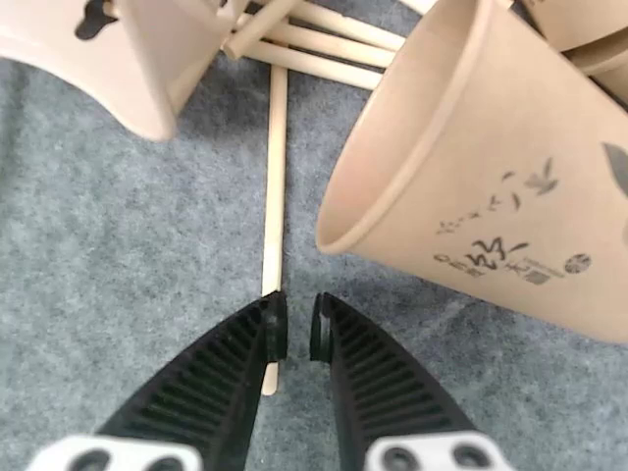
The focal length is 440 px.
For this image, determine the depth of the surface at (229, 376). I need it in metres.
0.095 m.
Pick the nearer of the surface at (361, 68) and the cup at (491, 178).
The cup at (491, 178).
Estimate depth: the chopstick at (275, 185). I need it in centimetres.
14.1 cm.
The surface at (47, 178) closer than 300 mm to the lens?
Yes.
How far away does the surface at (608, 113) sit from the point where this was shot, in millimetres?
94 mm.
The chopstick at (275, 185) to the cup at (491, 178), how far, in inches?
2.9 in.
